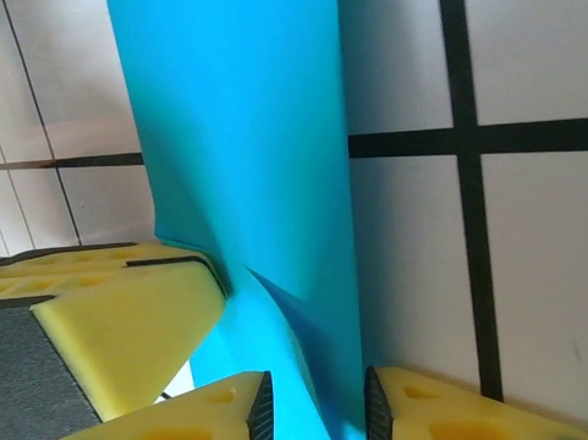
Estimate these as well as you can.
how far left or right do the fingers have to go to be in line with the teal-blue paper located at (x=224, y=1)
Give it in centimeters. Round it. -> left 2 centimeters
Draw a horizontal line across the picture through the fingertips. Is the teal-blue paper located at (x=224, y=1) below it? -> no
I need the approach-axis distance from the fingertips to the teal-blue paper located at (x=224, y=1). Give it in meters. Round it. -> about 0.03 meters
